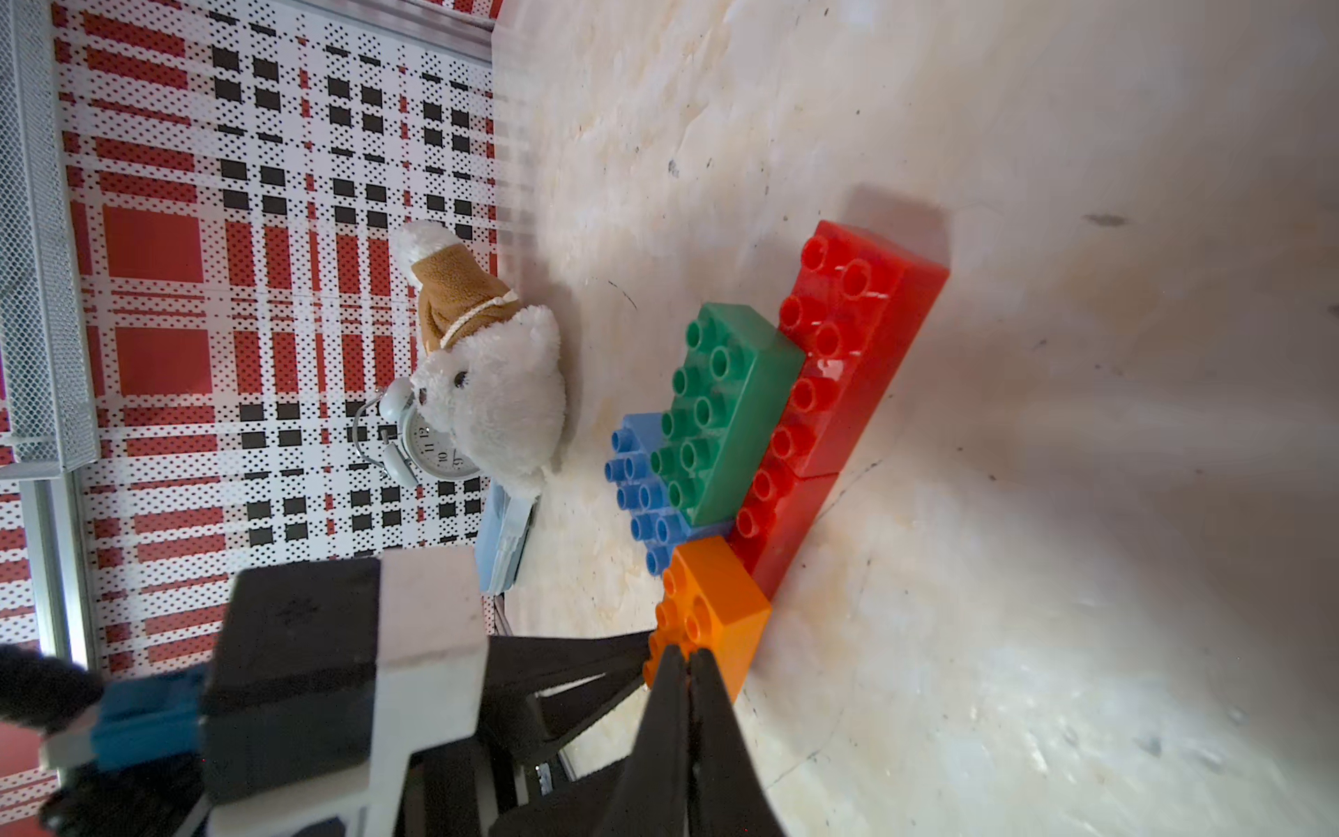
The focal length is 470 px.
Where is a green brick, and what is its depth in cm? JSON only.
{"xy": [736, 376], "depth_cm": 13.5}
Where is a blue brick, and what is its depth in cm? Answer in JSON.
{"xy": [662, 530], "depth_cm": 17.3}
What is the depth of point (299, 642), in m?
0.086
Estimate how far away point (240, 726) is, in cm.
8.0
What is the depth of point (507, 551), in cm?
51.7
